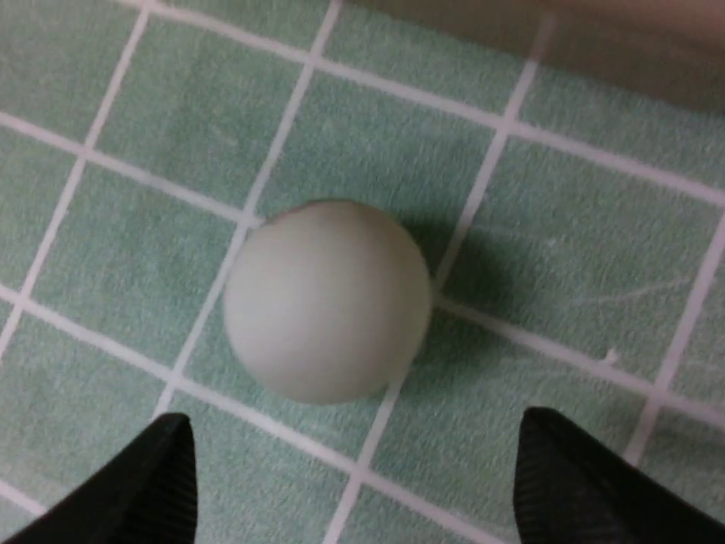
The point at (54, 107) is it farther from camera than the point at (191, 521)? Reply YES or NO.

YES

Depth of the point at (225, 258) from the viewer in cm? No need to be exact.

16 centimeters

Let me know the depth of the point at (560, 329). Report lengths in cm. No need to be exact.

14 centimeters

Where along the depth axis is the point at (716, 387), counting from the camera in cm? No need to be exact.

13 centimeters

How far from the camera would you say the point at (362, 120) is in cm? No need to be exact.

16 centimeters

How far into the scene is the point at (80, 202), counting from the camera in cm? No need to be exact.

17 centimeters

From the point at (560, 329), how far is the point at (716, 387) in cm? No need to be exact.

3 centimeters

